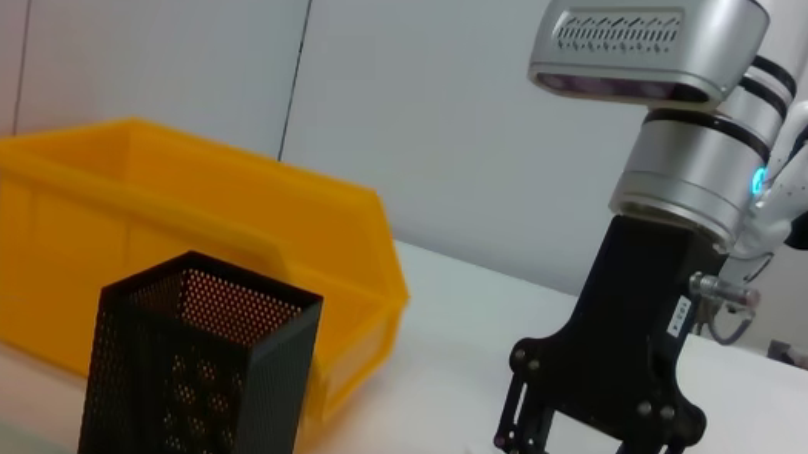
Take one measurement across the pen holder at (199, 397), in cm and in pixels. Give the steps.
Real size ≈ 9.6 cm
Opposite edges: (88, 381), (299, 420)
Apparent size = sqrt((299 - 88)^2 + (420 - 381)^2) = 215 px
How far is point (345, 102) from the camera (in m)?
0.914
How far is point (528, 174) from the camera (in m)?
0.866
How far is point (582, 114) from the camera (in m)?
0.840
